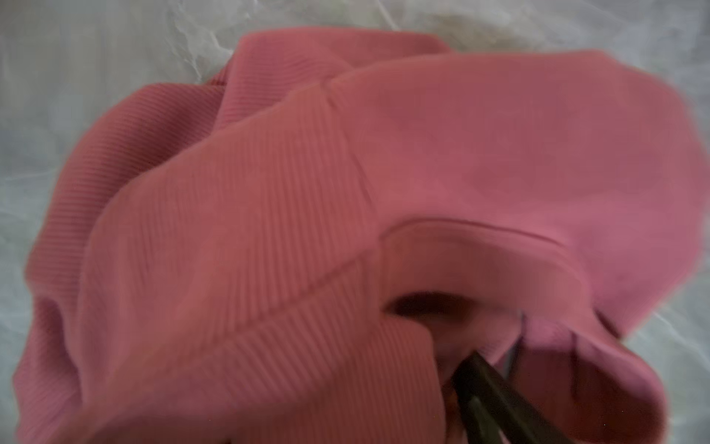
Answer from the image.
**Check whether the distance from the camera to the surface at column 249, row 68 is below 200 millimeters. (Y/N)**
Y

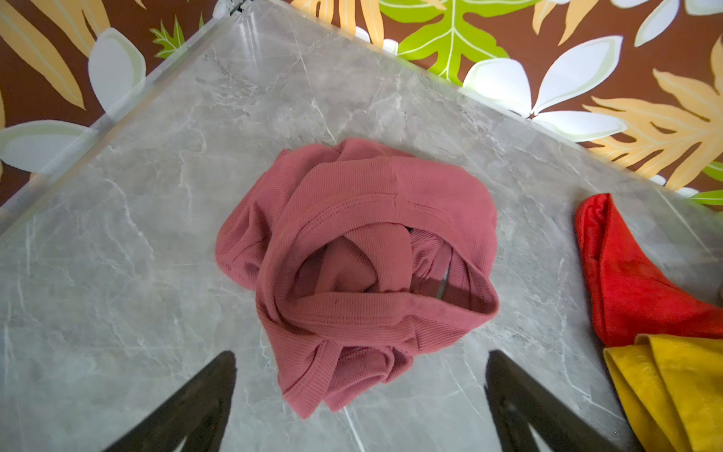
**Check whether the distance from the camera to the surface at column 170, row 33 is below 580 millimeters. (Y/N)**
Y

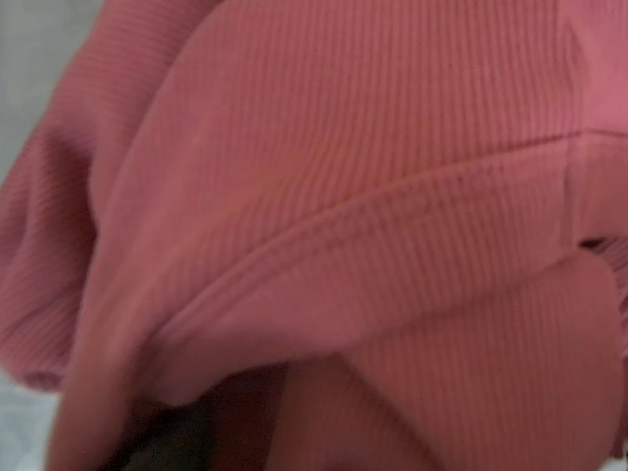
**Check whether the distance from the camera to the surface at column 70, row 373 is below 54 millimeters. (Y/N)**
N

